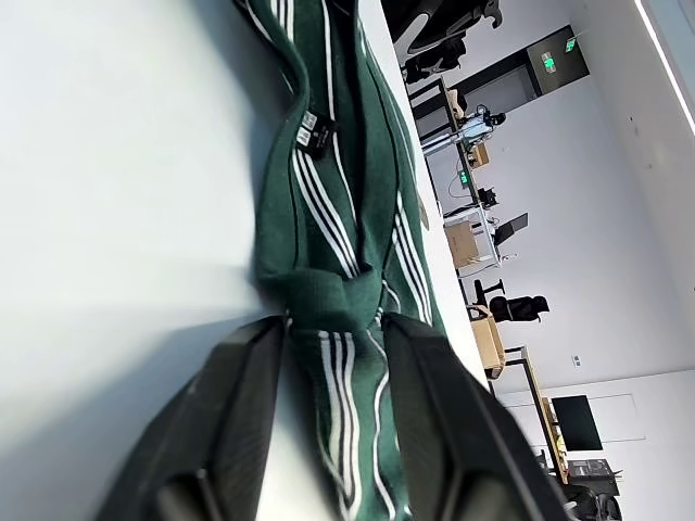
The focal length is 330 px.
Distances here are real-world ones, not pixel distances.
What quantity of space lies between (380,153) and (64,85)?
124 millimetres

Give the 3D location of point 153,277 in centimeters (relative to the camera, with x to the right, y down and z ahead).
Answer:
(-4.8, -0.2, 8.3)

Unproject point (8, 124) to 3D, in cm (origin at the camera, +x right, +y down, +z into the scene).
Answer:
(-6.9, -3.3, 6.6)

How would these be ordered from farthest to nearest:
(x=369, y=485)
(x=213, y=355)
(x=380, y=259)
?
1. (x=380, y=259)
2. (x=369, y=485)
3. (x=213, y=355)

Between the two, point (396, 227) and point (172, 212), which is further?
point (396, 227)

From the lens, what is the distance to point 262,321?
9.2 cm

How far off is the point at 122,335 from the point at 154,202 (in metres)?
0.036

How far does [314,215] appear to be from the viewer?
130 mm

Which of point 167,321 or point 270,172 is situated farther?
point 270,172

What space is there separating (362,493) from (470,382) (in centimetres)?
7.2

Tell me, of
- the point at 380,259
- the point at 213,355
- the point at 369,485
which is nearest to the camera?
the point at 213,355

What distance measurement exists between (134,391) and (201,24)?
0.438 ft

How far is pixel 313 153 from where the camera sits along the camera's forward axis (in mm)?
141

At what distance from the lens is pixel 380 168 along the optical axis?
0.164m

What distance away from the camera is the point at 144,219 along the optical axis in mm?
85

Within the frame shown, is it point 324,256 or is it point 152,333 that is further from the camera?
point 324,256

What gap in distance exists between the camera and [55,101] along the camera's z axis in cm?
7.5

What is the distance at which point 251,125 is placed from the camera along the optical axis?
0.134 metres

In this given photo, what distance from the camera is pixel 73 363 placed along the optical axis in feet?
0.227

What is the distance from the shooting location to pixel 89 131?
8.0 cm

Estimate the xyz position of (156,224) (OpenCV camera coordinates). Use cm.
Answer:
(-4.9, -1.6, 8.8)

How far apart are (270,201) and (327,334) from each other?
55 millimetres

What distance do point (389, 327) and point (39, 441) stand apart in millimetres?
78
